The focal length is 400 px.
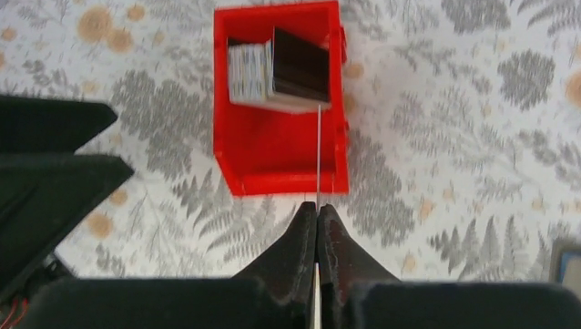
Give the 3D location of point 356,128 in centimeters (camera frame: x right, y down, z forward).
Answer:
(7.1, -3.9, 41.9)

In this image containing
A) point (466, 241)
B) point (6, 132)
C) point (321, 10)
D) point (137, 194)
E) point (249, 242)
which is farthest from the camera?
point (137, 194)

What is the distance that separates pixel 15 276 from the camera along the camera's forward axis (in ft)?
0.553

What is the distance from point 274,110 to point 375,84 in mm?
114

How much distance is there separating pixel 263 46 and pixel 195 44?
0.129 metres

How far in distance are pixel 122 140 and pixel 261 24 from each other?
0.220 meters

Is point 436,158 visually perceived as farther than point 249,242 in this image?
No

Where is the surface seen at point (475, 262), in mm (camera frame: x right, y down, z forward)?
(187, 98, 383)

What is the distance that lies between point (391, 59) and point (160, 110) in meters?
0.268

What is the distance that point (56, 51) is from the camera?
50.2 cm

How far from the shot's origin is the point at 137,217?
460 mm

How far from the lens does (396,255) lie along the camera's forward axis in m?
0.399

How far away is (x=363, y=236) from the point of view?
40.8 cm

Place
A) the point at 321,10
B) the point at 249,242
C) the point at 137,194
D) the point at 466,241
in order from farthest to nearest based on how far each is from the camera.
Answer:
the point at 137,194 → the point at 249,242 → the point at 466,241 → the point at 321,10

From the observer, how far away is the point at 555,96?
0.381 m

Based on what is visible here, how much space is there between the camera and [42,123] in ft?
0.744

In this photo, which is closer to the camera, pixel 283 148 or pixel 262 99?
pixel 262 99

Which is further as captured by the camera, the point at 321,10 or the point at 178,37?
the point at 178,37

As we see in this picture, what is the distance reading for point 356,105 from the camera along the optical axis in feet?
1.384

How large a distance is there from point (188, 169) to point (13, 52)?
0.281m

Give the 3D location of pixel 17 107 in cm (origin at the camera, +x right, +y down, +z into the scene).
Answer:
(-14.5, -3.1, 21.9)

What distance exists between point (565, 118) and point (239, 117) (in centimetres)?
33.0

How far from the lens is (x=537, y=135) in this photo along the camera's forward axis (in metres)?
0.382
